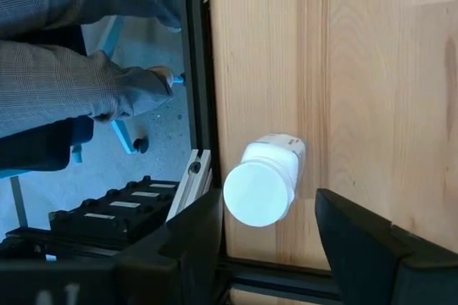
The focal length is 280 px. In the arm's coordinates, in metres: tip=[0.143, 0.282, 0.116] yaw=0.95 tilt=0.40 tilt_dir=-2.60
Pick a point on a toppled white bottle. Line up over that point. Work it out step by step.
Toppled white bottle: pixel (262, 177)
Going straight down, the gripper lands at: (319, 146)
Error right in the image ≈ -0.019 m
Error up in the image ≈ -0.004 m
Image right, in the arm's axes = (cos(yaw), sin(yaw)) = (cos(0.95), sin(0.95)) = (0.582, 0.813)
Image up, in the arm's axes = (-sin(yaw), cos(yaw)) = (-0.813, 0.582)
Move = error right × image right + error up × image up = -0.019 × (0.582, 0.813) + (-0.004) × (-0.813, 0.582) = (-0.008, -0.018) m
New position = tip + move = (0.143, 0.282) + (-0.008, -0.018) = (0.135, 0.264) m
Distance to move = √((-0.008)² + (-0.018)²) = 0.01970 m
Lined up already (within 0.02 m)? 0.01970 < 0.02, so yes
